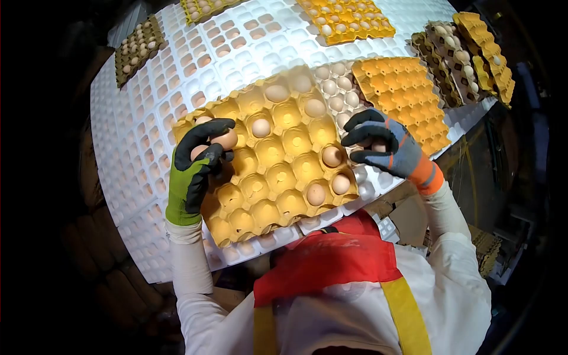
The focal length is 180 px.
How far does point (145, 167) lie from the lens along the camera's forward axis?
494mm

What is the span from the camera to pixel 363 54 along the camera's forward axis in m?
0.45

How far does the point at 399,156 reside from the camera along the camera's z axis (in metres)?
0.21

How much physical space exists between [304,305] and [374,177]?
16.12 inches

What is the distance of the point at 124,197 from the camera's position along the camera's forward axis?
51.3cm

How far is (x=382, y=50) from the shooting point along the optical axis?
1.477 ft

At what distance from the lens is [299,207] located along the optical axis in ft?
1.09

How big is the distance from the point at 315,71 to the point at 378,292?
504 millimetres

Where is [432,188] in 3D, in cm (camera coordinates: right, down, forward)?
(21.7, 2.4, 20.1)

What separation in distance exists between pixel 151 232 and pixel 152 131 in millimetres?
367

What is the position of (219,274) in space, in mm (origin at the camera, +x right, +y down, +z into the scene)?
(-538, 838, 1243)

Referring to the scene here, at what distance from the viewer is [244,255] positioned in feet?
1.66

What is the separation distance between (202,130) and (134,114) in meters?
0.56

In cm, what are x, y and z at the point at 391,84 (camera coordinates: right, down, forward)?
(29.1, -24.1, 39.2)

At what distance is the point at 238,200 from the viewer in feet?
1.15

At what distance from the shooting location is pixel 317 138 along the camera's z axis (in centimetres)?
33.7

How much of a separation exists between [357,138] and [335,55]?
0.44 m

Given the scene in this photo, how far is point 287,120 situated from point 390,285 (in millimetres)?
319
